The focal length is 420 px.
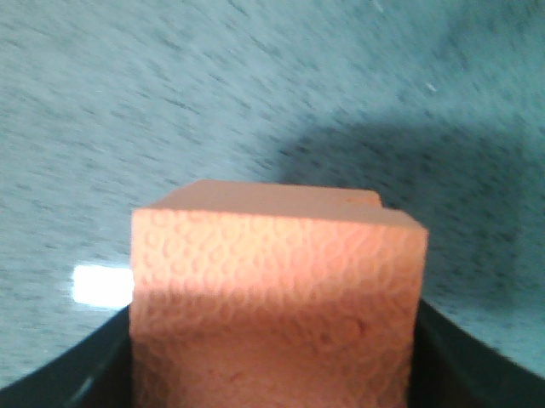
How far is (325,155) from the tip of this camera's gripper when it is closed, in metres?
0.077

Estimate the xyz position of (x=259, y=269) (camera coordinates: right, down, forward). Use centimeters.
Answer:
(-0.3, 1.5, 8.2)

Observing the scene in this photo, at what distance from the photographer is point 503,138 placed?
16.5 cm

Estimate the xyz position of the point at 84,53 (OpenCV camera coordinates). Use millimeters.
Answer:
(-83, -62, 184)

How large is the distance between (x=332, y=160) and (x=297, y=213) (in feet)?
0.303

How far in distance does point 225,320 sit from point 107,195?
0.122m

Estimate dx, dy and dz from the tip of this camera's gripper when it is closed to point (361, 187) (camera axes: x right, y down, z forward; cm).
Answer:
(3.5, -3.5, 5.5)

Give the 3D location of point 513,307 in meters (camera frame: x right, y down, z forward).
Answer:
(0.094, 0.044, 0.166)

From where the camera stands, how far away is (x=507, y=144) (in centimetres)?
16.5

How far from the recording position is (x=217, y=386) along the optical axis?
0.084 m

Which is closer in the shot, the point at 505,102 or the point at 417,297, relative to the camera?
the point at 417,297

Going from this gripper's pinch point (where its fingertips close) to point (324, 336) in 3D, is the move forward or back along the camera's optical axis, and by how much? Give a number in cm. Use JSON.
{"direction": "back", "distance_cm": 3.5}

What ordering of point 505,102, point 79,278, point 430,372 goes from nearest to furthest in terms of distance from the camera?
point 430,372, point 505,102, point 79,278

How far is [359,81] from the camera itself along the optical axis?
171 millimetres

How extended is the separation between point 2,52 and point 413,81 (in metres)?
0.180

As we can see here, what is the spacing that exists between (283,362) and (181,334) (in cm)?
2.1

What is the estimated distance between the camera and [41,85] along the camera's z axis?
18.6cm

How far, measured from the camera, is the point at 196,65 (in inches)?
7.01

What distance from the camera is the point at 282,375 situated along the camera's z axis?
0.272ft

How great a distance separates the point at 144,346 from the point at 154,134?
116mm

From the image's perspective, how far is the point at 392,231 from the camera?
7.9cm

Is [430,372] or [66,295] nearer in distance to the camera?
[430,372]

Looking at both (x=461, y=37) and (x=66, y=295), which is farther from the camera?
(x=66, y=295)

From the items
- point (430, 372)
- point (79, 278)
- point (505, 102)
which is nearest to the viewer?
point (430, 372)

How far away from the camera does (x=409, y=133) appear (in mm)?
169

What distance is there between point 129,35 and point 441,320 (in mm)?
165

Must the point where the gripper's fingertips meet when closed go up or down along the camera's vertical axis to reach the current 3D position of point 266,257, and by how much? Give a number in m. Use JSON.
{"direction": "up", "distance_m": 0.020}
